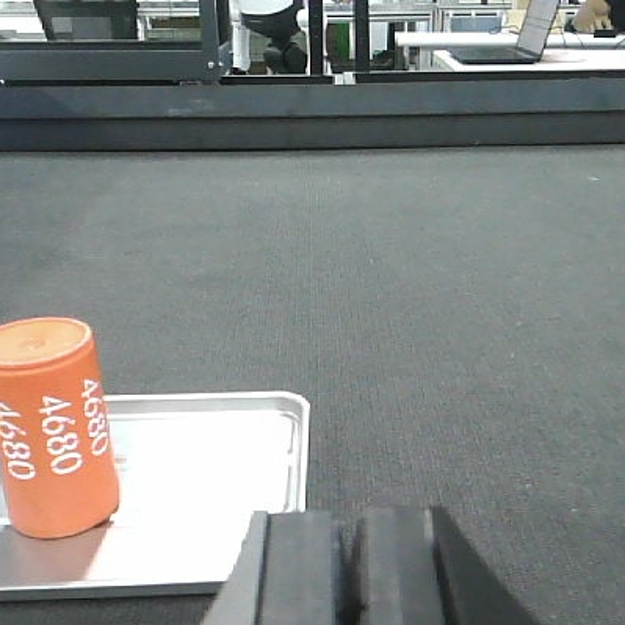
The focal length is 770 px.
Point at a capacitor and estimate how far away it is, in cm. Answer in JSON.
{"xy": [44, 428], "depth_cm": 29.9}
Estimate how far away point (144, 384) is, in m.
0.447
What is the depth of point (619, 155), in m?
0.938
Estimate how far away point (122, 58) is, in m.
1.673
